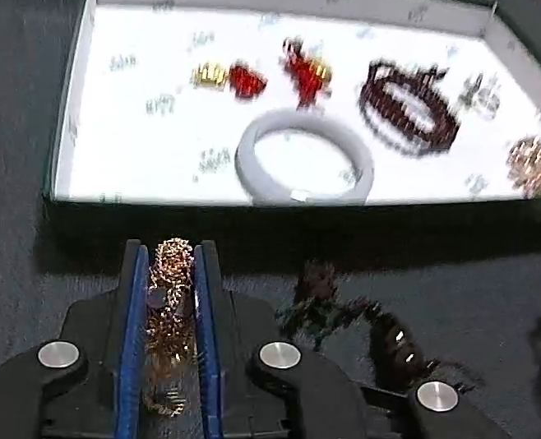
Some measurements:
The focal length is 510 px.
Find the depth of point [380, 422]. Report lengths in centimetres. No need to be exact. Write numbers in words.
Seven centimetres

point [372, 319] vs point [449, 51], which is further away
Point [449, 51]

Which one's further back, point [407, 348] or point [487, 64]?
Point [487, 64]

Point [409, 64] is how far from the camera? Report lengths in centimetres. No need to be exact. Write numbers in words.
Thirty-four centimetres

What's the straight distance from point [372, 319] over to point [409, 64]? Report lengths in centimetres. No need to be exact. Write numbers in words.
Twenty-one centimetres

